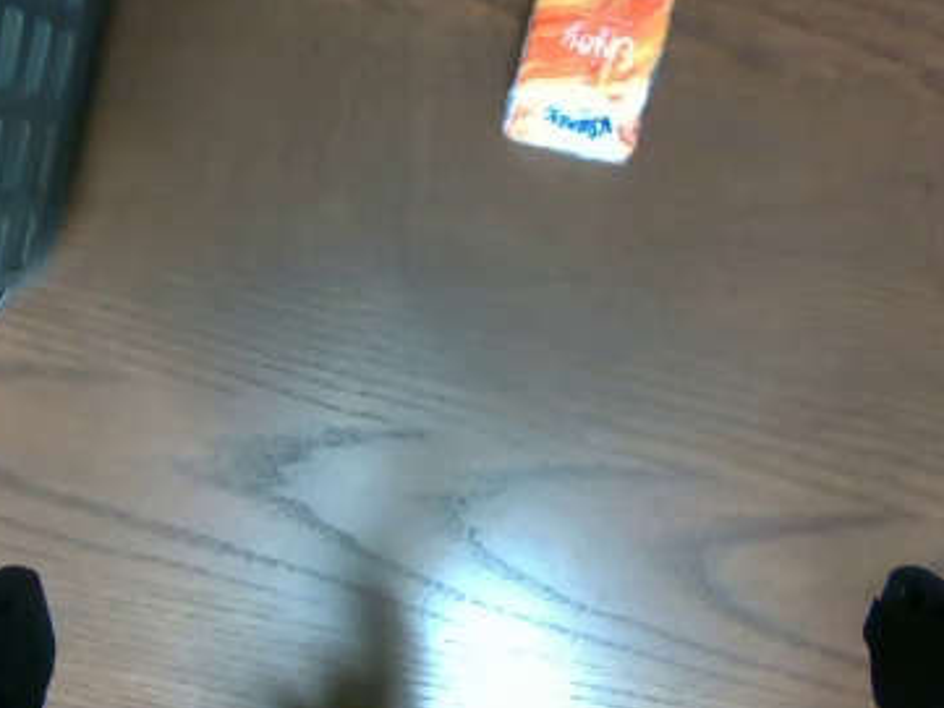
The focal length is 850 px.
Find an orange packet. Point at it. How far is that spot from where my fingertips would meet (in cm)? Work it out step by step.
Where the fingertips would meet: pixel (443, 620), depth: about 9.5 cm
Orange packet: pixel (597, 27), depth: about 33.4 cm
Ahead = object depth - fingertip depth = 33.4 - 9.5 = 23.9 cm
Right of the fingertips: about 5.8 cm
Down from the fingertips: about -14.9 cm
Straight-line distance = sqrt(ahead^2 + right^2 + down^2) = sqrt(23.9^2 + 5.8^2 + (-14.9)^2) = 28.8 cm
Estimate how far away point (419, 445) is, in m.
0.39
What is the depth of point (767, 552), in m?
0.39
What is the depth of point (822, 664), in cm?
39.8
